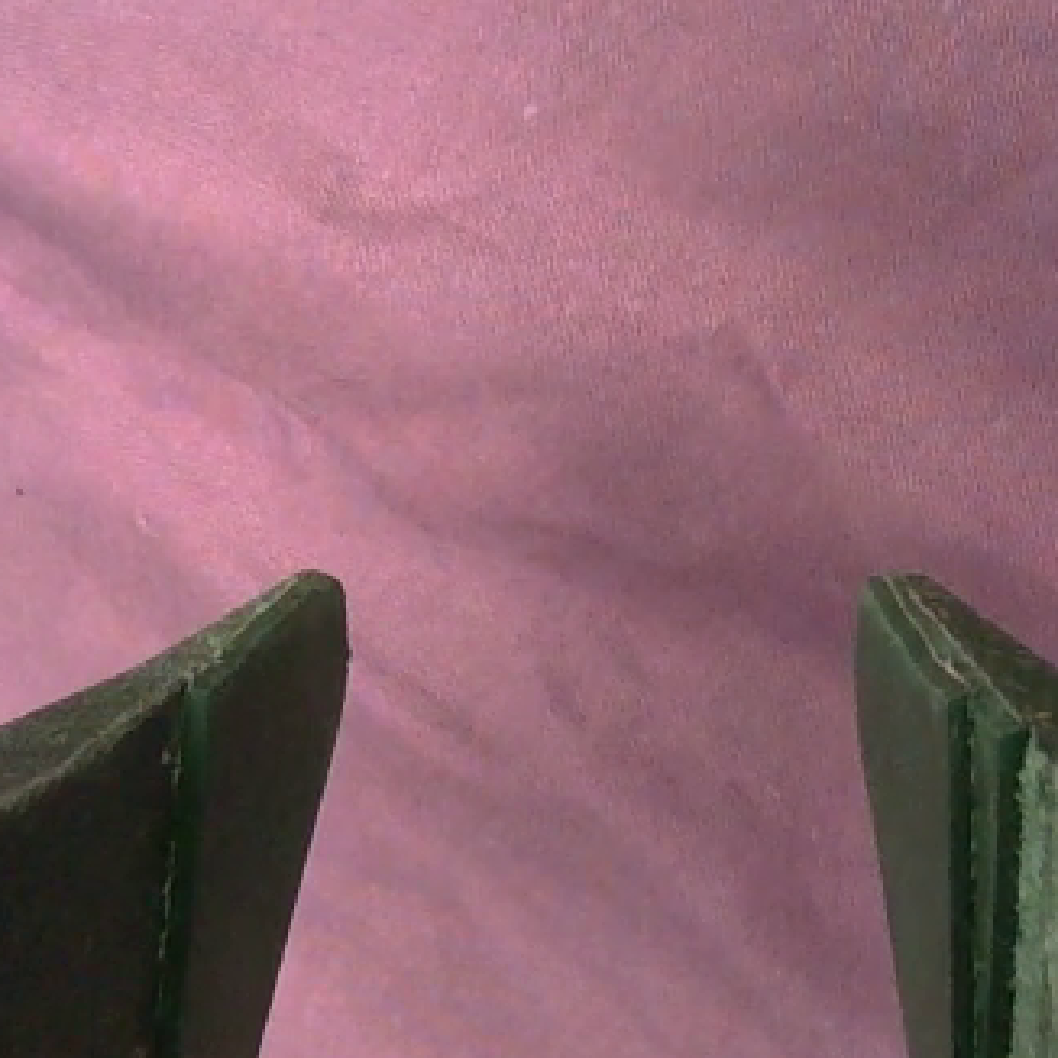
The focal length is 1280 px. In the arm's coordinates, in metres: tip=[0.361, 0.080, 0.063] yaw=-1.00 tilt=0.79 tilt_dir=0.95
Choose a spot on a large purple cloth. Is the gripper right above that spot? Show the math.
Large purple cloth: pixel (603, 163)
Going straight down, the gripper lands at: (706, 520)
Gap right in the image: about -0.015 m
Gap up in the image: about 0.052 m
Image right, in the arm's axes = (cos(yaw), sin(yaw)) = (cos(-1.00), sin(-1.00)) = (0.540, -0.841)
Image up, in the arm's axes = (-sin(yaw), cos(yaw)) = (0.841, 0.540)
Move = gap right * image right + gap up * image up = -0.015 * (0.540, -0.841) + 0.052 * (0.841, 0.540) = (0.036, 0.041) m
Target = tip + move = (0.361, 0.080) + (0.036, 0.041) = (0.397, 0.121) m
Distance to move = sqrt(0.036^2 + 0.041^2) = 0.055 m
Lined up (within 0.02 m)? 0.055 >= 0.02, so no
